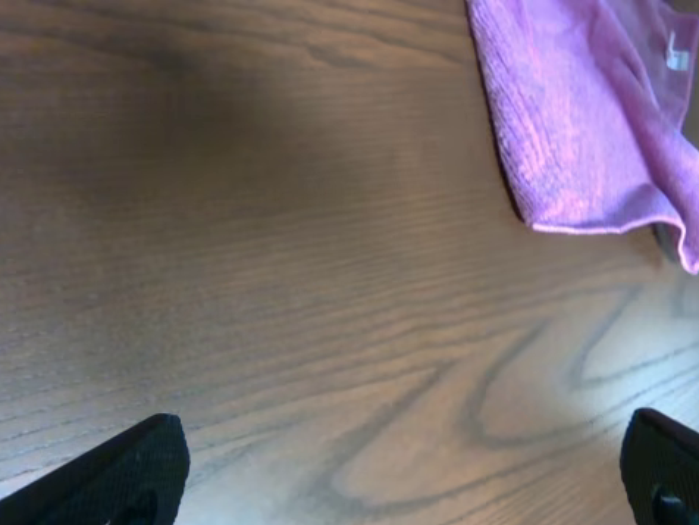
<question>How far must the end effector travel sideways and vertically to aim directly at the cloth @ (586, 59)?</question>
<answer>Right 15.1cm, then up 5.3cm.</answer>
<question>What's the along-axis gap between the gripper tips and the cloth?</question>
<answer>About 34.0cm.</answer>
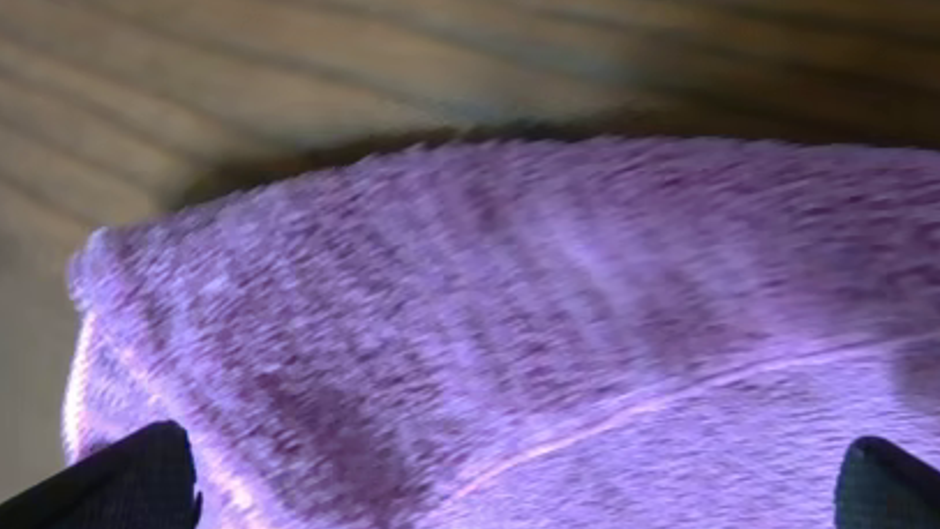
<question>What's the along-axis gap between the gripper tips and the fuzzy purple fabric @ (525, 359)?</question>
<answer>About 3.0cm.</answer>
